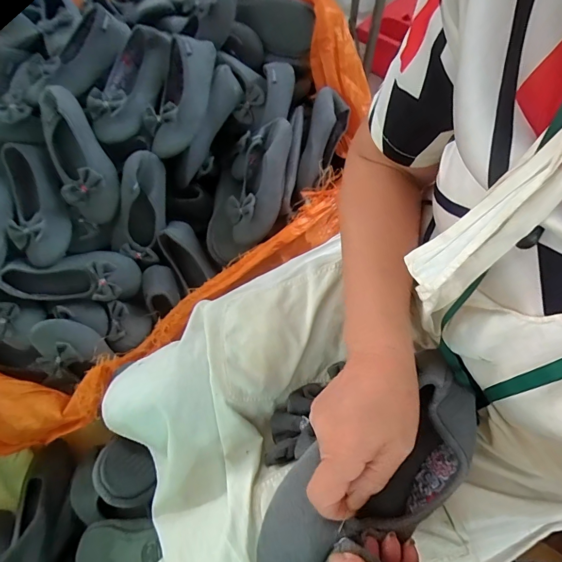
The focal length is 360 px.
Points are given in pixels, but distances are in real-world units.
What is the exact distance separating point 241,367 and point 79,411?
35.6 cm

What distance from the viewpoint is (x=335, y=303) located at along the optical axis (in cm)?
39.1

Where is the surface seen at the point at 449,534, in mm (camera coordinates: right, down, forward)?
(139, 209, 300)

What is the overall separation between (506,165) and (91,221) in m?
0.685

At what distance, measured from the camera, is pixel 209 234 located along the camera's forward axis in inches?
28.07

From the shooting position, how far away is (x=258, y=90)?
70.8 centimetres

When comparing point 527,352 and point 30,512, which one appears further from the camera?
point 30,512

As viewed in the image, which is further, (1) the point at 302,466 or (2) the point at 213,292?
(2) the point at 213,292

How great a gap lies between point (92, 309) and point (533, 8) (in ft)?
2.347

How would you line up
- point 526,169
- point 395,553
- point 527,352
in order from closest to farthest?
point 526,169
point 527,352
point 395,553

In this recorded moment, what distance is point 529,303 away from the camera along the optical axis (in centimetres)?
21.6

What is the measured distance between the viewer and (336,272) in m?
0.404

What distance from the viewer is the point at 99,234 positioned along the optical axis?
69.7 cm

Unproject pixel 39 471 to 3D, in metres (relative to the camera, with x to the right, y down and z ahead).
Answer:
(-0.440, 0.346, 0.659)

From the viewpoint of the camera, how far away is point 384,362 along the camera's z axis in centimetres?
26.9

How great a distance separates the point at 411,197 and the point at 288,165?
1.224ft

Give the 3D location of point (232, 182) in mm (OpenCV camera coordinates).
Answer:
(-101, -206, 757)

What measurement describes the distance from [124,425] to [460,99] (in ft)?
1.290

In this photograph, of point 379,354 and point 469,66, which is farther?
point 379,354

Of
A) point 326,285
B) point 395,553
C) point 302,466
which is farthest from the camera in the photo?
point 326,285

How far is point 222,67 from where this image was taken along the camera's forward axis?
0.707 metres

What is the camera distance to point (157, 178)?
675 millimetres

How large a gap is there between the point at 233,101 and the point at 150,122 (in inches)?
6.62
